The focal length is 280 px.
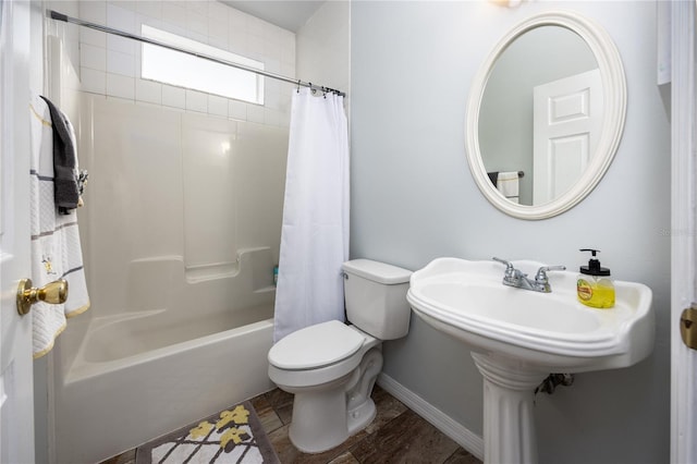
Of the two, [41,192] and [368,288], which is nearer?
[41,192]

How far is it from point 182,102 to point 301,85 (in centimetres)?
97

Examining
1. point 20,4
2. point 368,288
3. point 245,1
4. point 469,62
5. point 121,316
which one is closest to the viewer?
point 20,4

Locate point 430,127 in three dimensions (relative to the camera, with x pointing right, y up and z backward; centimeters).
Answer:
(39, 49, -129)

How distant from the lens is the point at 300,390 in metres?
1.12

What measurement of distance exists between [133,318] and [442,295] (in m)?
1.85

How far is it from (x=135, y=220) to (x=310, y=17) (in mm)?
1971

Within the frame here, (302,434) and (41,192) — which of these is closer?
(41,192)

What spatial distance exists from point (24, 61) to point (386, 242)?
1.39 metres

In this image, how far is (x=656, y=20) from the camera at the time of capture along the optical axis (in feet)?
2.40

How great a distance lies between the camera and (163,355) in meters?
1.27

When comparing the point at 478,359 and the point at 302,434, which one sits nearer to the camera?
the point at 478,359

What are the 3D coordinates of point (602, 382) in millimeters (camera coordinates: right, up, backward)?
(785, -466, -849)

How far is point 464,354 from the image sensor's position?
121 cm

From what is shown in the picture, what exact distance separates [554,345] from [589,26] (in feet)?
3.16

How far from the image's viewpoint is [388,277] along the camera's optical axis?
1325 millimetres

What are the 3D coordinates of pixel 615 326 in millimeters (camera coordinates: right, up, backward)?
(611, -215, -628)

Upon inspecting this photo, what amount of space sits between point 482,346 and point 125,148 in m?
2.17

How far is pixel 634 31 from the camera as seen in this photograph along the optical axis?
77cm

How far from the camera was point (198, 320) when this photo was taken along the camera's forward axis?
1950 mm

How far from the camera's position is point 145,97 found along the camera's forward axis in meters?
1.84

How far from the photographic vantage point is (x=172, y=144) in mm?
1867

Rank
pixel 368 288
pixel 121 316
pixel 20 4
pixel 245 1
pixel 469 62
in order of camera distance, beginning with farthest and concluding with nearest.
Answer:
pixel 245 1 → pixel 121 316 → pixel 368 288 → pixel 469 62 → pixel 20 4
